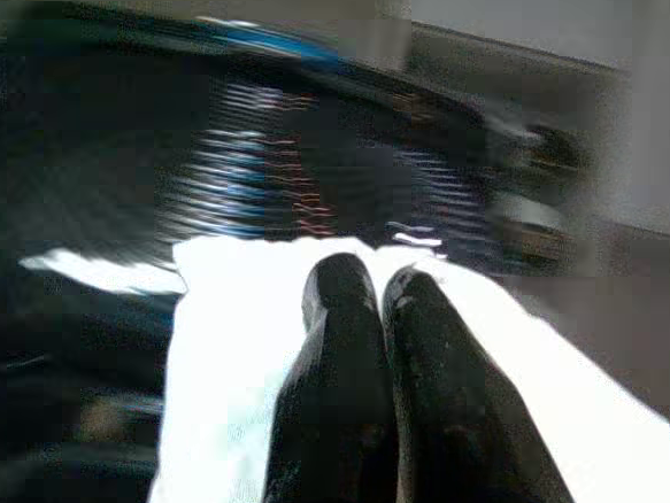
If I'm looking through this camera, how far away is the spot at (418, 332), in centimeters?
Maybe 7.0 centimeters.
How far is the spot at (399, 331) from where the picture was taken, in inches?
Somewhere near 2.9 inches.
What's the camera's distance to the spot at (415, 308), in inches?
Its depth is about 3.0 inches.
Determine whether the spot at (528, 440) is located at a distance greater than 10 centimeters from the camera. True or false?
False.
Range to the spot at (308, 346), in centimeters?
That's 7.0 centimeters.
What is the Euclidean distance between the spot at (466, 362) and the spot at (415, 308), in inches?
Estimated: 0.5 inches.
